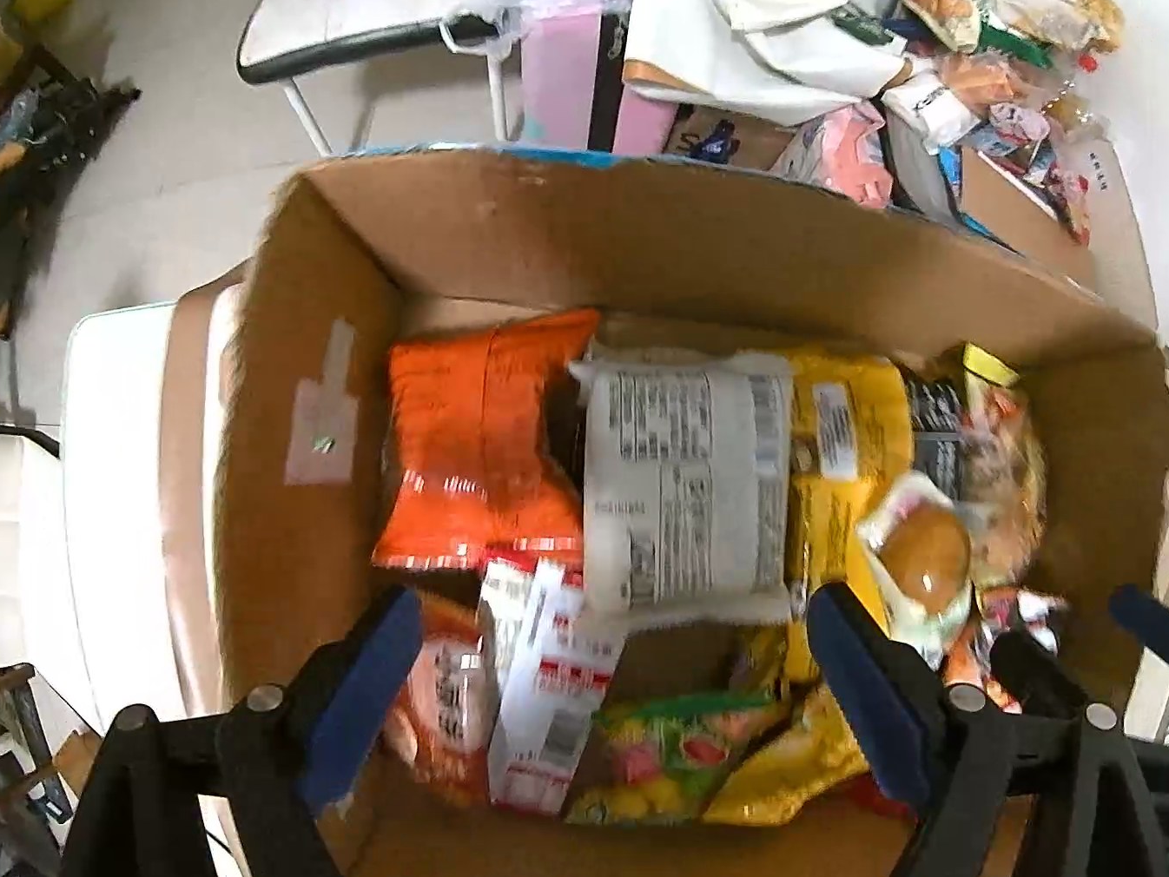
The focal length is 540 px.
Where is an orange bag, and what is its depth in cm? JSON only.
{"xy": [480, 479], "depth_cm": 16.2}
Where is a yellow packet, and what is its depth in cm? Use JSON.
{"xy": [818, 754], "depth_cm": 16.8}
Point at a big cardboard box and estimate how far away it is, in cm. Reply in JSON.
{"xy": [374, 253], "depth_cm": 15.5}
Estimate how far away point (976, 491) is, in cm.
19.1
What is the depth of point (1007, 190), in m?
0.541
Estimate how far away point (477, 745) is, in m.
0.166
